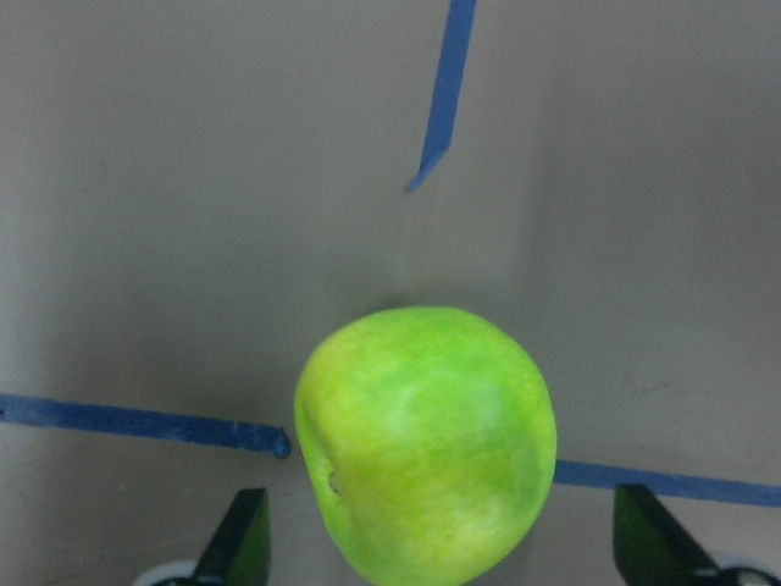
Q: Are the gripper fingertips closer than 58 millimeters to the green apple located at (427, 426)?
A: Yes.
